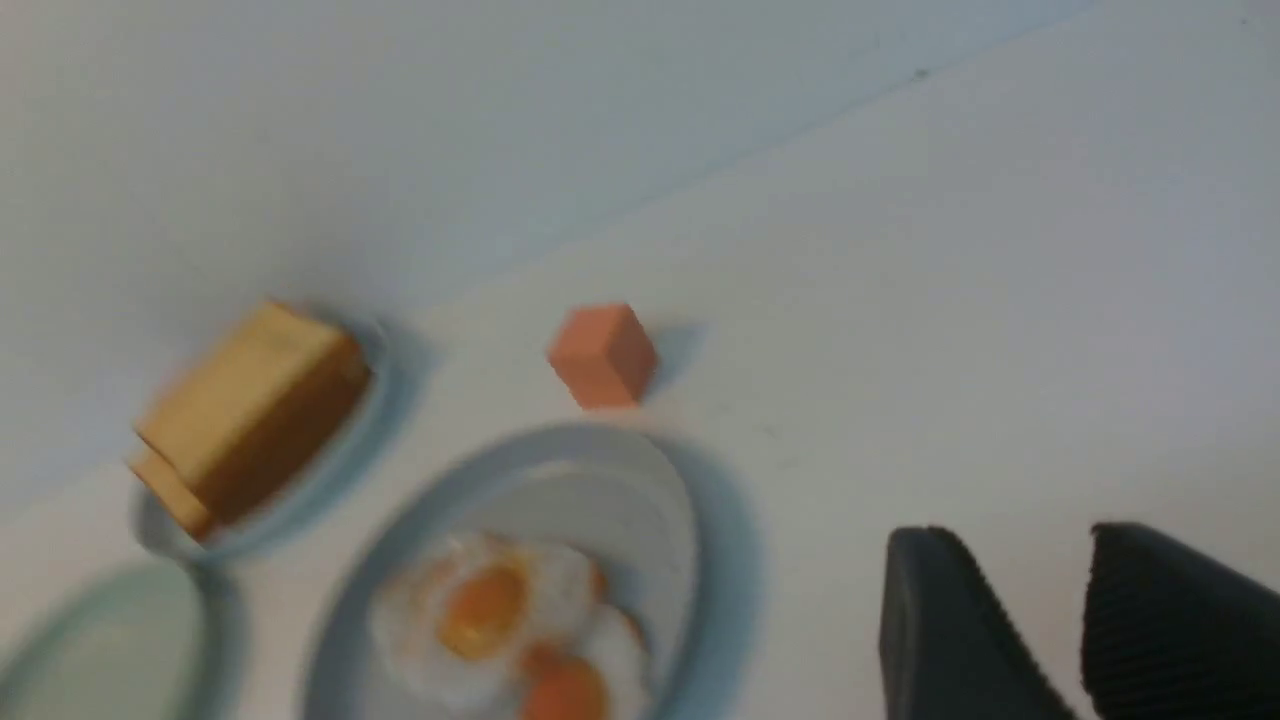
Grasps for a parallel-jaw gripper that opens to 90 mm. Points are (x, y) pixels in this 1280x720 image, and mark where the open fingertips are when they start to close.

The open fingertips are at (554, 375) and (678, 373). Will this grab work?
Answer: Yes

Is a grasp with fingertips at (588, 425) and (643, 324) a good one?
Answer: Yes

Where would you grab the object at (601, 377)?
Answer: [[595, 433], [650, 316]]

